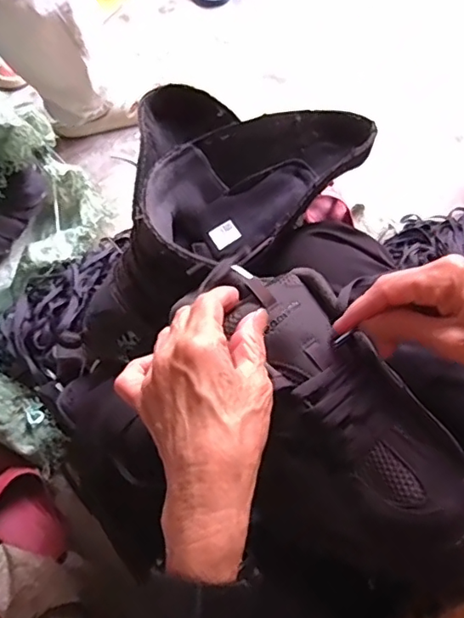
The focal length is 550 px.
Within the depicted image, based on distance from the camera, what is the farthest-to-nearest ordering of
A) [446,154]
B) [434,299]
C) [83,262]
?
[446,154]
[83,262]
[434,299]

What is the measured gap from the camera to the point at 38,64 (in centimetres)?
105.7

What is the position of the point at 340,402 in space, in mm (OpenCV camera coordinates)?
(71, 61, 349)

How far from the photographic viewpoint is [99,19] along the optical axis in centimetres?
106.2

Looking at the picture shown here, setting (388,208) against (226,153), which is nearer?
(226,153)

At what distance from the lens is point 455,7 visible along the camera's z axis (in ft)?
4.175

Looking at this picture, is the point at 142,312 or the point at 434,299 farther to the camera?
the point at 142,312

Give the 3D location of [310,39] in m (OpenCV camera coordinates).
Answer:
(0.187, -0.632, 1.267)

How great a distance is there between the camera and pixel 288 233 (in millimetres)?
475

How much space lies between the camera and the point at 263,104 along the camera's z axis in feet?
3.945

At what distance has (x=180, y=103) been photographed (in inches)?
23.02

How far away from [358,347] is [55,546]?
67.6cm

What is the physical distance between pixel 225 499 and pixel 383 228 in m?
0.818

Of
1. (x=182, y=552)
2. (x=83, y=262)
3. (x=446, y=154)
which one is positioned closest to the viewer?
(x=182, y=552)

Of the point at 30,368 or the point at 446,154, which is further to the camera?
the point at 446,154

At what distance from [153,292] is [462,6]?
3.958ft

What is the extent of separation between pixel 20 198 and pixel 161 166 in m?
0.559

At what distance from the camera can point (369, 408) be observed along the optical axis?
34.8 cm

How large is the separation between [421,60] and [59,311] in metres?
0.977

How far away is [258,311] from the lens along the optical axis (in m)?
0.349

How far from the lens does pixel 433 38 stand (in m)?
1.238

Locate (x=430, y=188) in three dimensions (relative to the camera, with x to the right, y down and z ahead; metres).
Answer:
(0.394, -0.240, 1.046)

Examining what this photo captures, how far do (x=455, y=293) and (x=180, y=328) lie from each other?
165 mm
